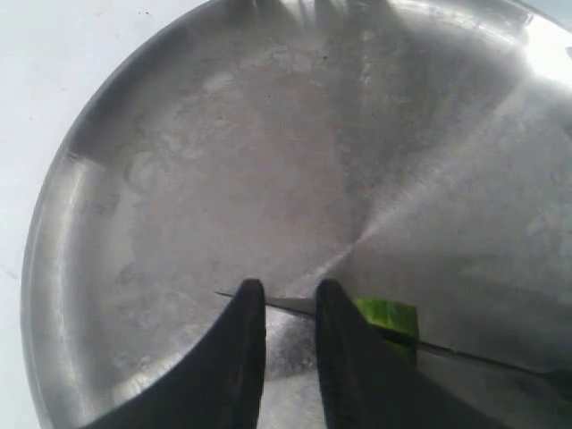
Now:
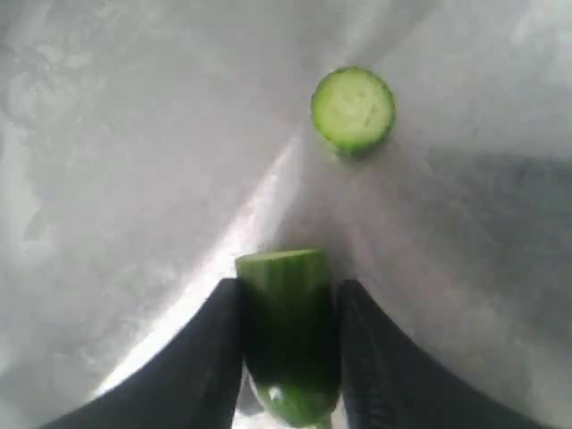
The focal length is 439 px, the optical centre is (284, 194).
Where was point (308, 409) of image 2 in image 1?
out of view
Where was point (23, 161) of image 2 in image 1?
[130, 219]
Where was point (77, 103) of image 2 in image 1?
[182, 185]
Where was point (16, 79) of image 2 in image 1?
[141, 155]
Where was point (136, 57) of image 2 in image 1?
[235, 163]
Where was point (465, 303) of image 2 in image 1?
out of view
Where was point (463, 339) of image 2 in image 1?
out of view
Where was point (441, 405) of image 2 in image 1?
on the gripper
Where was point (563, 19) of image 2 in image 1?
out of view
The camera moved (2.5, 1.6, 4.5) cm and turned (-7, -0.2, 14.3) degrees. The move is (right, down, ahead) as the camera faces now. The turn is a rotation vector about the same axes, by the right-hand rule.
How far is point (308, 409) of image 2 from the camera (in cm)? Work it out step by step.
In image 1: out of view, so can't triangulate
Depth by eye ≈ 10.7 cm
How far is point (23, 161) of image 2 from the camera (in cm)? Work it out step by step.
In image 1: (130, 219)
Lens distortion: small
Without the rotation = (130, 219) rotated by (7, 0.2, -14.3) degrees = (137, 203)
Shift in x = 137 - 23 = 114 px
Pixels from centre = 137 - 284 = -147 px
Depth = (focal length × move right - pixels from centre × move ahead) / shift = (439 × 2.5 - (-147) × 4.5) / 114 = (1097.5 - (-661.5)) / 114 = 1759 / 114 = 15.4 cm
